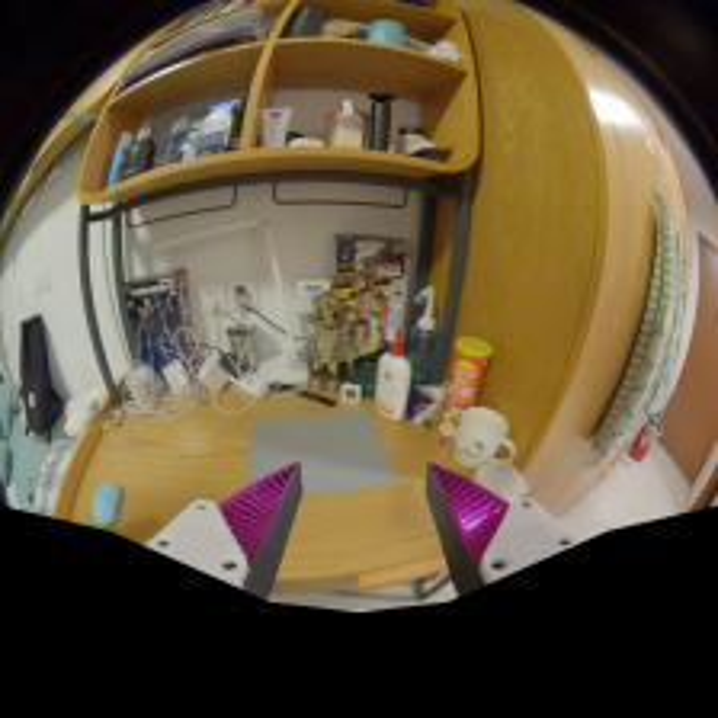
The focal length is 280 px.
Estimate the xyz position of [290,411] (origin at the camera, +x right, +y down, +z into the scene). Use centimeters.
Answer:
(-15.9, 12.3, 62.2)

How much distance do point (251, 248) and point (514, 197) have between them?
0.62 m

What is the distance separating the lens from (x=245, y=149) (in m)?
0.33

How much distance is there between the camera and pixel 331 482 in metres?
0.46

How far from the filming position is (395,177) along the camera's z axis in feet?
1.71

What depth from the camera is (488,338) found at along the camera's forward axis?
518mm

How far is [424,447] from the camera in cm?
54.2

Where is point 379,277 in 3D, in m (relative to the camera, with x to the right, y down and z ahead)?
(0.051, -0.205, 0.692)

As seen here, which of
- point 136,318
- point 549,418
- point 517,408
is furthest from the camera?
point 136,318

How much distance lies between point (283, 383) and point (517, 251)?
0.60 meters

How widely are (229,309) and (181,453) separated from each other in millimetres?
415

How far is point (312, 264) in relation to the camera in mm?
717

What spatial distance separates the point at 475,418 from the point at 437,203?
54.7 cm

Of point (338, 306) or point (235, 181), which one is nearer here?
point (235, 181)

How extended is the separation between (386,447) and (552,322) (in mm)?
385

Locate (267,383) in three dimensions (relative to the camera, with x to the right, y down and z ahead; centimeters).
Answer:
(-23.1, 6.3, 67.9)

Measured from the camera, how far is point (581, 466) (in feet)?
1.78

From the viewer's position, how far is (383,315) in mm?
746

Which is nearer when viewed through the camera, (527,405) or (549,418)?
(549,418)

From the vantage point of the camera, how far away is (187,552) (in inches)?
2.38

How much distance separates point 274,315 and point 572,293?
0.71 metres

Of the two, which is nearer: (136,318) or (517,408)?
(517,408)

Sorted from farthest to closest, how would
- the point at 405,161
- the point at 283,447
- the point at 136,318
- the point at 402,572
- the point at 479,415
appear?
the point at 136,318, the point at 283,447, the point at 479,415, the point at 405,161, the point at 402,572
